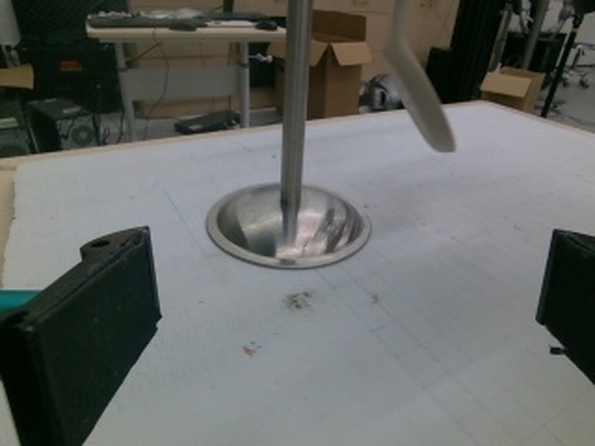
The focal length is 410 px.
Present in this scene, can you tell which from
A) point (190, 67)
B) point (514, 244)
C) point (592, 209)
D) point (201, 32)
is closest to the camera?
point (514, 244)

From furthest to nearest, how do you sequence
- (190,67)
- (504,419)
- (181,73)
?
1. (190,67)
2. (181,73)
3. (504,419)

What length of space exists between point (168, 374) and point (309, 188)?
0.247m

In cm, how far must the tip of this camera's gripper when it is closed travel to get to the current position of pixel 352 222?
26.5

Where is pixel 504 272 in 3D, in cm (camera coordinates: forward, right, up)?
(32.5, 17.0, -4.0)

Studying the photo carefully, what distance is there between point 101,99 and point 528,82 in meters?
2.723

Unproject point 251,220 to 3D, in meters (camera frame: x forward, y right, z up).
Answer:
(0.369, -0.041, 0.003)

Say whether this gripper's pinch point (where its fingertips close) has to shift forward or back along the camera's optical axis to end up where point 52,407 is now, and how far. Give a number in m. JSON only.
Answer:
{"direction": "back", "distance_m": 0.055}

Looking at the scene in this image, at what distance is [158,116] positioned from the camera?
2.702 m

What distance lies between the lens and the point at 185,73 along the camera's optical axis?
6.838 feet

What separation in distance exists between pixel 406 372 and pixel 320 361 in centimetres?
5.1

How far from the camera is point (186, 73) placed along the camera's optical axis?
208.7cm

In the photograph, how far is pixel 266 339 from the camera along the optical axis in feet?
0.840

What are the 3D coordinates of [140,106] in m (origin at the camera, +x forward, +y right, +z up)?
(2.657, -1.026, 0.761)

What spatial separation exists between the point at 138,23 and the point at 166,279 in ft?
5.414

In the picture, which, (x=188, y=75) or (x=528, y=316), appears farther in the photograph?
(x=188, y=75)

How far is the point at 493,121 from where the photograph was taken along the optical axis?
2.291 ft

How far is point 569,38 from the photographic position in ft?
5.018

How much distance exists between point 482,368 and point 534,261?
144 millimetres

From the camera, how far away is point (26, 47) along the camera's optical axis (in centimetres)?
251.2

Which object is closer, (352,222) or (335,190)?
(352,222)

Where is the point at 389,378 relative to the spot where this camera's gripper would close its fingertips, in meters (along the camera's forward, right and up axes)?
(0.120, 0.041, -0.083)

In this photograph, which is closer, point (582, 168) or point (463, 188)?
point (463, 188)

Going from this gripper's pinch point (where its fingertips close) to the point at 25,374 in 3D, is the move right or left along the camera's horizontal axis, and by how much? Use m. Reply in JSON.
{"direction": "left", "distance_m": 0.050}

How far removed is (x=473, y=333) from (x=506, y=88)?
8.726 ft

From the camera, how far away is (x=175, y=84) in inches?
82.37

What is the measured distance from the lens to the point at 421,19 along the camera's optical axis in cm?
312.6
